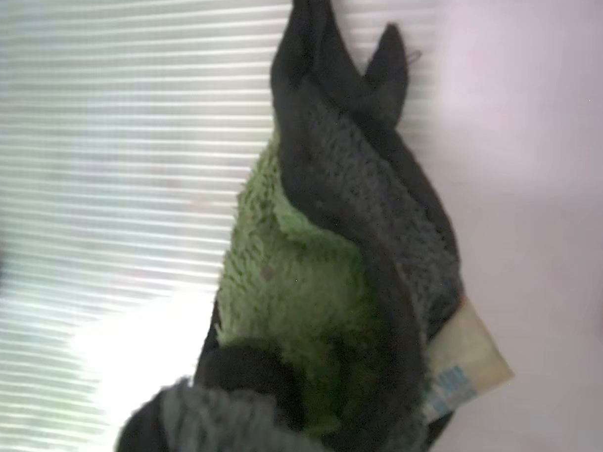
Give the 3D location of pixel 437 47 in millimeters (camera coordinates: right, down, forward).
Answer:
(35, -43, 94)

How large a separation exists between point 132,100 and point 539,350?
139 millimetres

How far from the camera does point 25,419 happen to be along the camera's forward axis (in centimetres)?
11.4

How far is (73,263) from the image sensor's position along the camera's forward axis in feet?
0.364

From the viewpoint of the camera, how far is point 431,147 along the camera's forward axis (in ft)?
0.313

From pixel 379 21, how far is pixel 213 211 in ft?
0.223

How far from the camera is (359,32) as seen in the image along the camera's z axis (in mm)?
97

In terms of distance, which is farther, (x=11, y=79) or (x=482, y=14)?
(x=11, y=79)

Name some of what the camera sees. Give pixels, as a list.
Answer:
- bunched cloth (316, 273)

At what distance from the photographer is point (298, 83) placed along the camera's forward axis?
89 millimetres

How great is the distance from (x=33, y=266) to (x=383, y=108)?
12.8 centimetres

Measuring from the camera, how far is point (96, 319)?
0.360ft

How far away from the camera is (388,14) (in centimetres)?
9.6

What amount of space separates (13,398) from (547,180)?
0.189 m

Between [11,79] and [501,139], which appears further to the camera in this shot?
[11,79]

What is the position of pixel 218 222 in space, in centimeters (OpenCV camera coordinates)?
(-2.6, -0.1, 10.4)

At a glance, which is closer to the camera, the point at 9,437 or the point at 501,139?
the point at 501,139

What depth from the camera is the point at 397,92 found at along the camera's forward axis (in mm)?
93
